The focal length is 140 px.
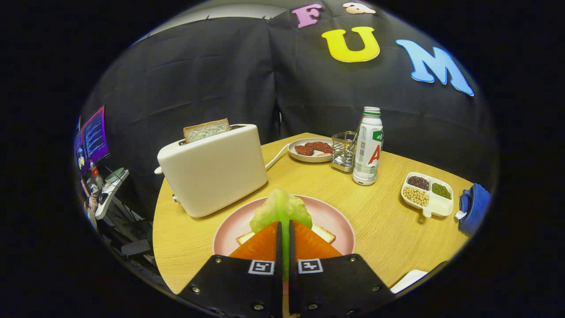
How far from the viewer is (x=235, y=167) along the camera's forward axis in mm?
252

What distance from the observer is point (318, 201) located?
8.85 inches

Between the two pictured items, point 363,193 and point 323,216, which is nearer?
point 323,216

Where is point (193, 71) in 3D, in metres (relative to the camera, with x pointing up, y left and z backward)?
(0.605, 0.548, -0.518)

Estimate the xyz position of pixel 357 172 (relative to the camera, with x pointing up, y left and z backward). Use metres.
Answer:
(-0.031, -0.167, -0.306)

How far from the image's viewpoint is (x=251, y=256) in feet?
0.23

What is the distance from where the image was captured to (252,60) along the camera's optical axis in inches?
26.88

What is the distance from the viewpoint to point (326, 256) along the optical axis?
0.07 m

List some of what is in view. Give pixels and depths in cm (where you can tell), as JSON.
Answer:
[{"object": "wooden table", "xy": [379, 221], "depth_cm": 18.8}, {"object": "pink plate", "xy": [340, 223], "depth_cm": 18.4}, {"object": "leafy greens", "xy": [281, 210]}, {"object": "bread slice", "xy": [325, 233], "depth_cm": 17.1}]

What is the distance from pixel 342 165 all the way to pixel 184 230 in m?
0.42

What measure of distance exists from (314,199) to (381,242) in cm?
15.0

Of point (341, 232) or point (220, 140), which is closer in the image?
point (341, 232)

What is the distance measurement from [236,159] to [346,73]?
642 mm

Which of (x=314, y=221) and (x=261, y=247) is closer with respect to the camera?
(x=261, y=247)

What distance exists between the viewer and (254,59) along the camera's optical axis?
2.248 ft

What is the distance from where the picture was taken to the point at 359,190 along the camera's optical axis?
11.08 inches

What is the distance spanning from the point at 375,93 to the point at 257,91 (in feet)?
2.25

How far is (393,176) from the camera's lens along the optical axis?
30.3 centimetres
